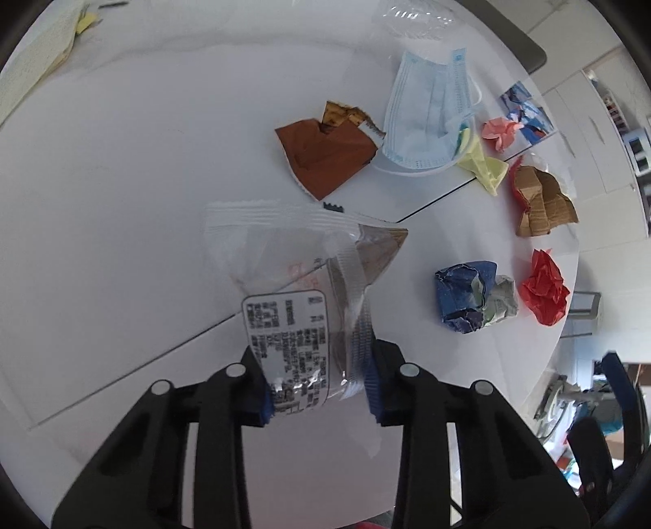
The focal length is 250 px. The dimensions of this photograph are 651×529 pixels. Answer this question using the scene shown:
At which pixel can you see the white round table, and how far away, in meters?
(121, 162), 0.120 meters

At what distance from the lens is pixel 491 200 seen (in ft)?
0.61

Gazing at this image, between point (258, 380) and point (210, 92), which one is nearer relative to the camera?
point (258, 380)

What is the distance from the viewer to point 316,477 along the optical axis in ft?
0.41

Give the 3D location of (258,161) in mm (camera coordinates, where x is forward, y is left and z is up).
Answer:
(142, 38, 64)

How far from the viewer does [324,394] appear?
0.09 m

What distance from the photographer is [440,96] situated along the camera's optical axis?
0.598ft

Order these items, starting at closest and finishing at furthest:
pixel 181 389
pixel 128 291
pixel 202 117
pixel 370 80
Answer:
pixel 181 389 → pixel 128 291 → pixel 202 117 → pixel 370 80

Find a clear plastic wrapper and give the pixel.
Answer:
(301, 280)

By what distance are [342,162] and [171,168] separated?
10.7 cm

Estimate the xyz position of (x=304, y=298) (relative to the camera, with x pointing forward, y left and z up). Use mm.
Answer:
(76, 5, -10)

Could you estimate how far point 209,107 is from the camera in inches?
5.43

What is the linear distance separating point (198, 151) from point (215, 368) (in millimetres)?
131

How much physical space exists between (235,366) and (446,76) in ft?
0.89

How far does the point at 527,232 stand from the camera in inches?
7.44

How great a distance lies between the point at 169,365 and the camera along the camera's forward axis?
0.382ft

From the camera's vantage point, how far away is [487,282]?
0.409 ft

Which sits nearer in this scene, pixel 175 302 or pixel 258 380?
pixel 258 380

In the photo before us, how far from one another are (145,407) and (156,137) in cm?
16.1
